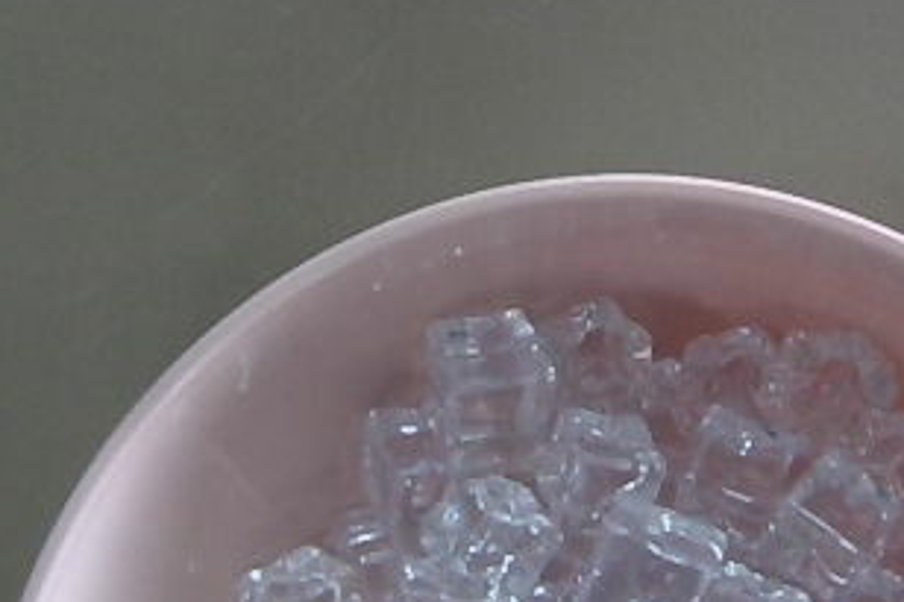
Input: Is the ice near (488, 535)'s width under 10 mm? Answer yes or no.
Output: no
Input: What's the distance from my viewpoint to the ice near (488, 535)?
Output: 262 mm
